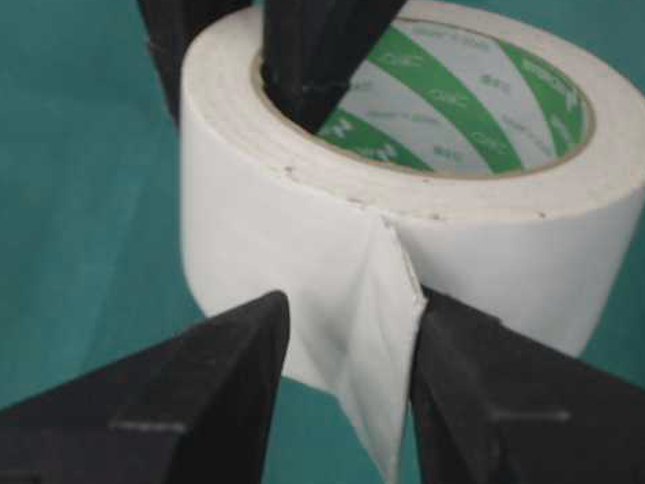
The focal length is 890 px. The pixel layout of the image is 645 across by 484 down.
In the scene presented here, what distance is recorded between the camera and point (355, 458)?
0.326 meters

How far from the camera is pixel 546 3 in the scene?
0.578 metres

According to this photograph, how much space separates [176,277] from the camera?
0.375m

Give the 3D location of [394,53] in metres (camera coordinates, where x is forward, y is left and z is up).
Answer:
(0.220, -0.018, 0.046)

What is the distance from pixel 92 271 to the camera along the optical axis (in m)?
0.370

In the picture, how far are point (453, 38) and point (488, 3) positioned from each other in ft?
1.225

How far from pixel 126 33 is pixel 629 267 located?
289mm

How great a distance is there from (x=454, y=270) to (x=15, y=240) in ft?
0.911

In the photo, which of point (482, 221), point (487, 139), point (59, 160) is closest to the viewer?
point (482, 221)

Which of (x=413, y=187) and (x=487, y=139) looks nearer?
(x=413, y=187)

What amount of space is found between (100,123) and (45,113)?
0.087 feet

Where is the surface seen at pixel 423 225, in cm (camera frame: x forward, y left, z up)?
(13.6, -1.5, 0.3)

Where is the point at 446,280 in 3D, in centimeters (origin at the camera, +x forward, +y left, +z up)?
(14.4, -2.0, -0.6)

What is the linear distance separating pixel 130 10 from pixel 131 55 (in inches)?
1.62

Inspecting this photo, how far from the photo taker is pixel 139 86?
45.8 centimetres

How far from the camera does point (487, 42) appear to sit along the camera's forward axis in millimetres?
213

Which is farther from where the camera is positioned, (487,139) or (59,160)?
(59,160)

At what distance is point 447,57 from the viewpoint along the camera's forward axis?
0.716 ft

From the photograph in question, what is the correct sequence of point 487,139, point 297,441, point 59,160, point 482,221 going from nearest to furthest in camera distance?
1. point 482,221
2. point 487,139
3. point 297,441
4. point 59,160

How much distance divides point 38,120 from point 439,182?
0.327 meters

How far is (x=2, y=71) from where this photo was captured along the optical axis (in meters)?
0.450

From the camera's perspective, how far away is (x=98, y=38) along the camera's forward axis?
48.0 centimetres
